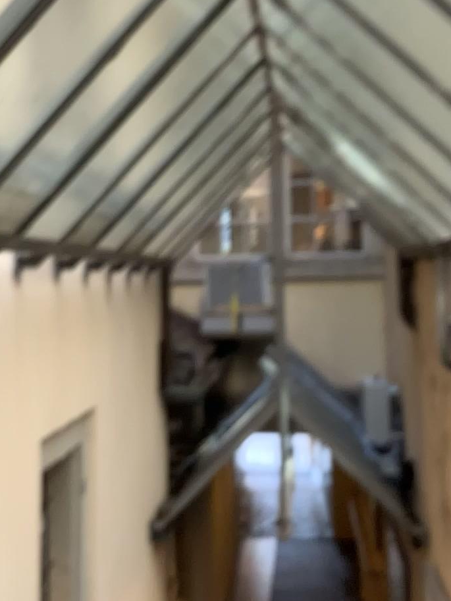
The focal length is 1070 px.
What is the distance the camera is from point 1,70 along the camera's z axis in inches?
89.9

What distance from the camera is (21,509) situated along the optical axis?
4012 mm

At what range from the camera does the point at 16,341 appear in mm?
3957

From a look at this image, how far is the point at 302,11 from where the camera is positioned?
287 centimetres

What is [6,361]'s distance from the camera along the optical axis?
384cm
